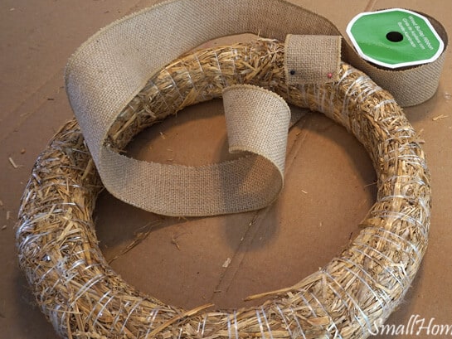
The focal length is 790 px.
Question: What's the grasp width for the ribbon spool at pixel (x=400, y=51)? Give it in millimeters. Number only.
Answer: 101

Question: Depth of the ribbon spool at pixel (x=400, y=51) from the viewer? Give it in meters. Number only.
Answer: 0.742

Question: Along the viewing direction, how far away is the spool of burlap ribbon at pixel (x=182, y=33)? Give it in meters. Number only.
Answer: 0.753

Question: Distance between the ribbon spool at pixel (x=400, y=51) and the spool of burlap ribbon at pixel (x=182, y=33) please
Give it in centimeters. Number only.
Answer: 20.9

